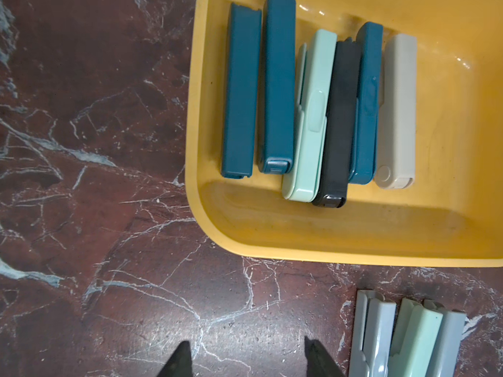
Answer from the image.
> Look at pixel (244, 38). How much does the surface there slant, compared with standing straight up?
Around 88 degrees
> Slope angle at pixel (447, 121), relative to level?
Around 0 degrees
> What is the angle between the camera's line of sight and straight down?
Around 16 degrees
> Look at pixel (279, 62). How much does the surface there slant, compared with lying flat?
Around 1 degree
